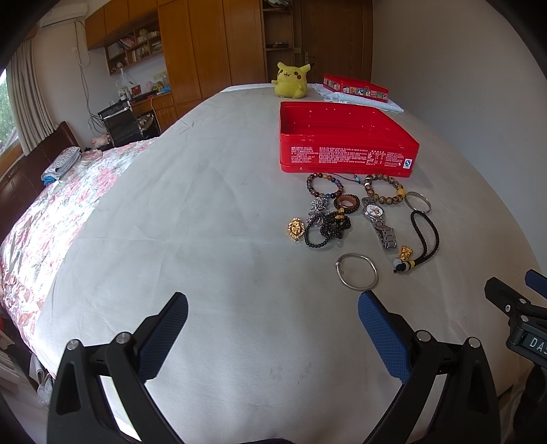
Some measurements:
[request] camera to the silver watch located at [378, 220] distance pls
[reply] 9.8 inches
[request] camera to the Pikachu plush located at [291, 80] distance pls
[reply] 25.2 inches
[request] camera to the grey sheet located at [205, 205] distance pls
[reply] 11.4 inches
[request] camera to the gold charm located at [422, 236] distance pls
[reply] 8.9 inches
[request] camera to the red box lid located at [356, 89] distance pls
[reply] 26.2 inches
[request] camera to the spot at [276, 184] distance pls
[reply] 12.3 inches
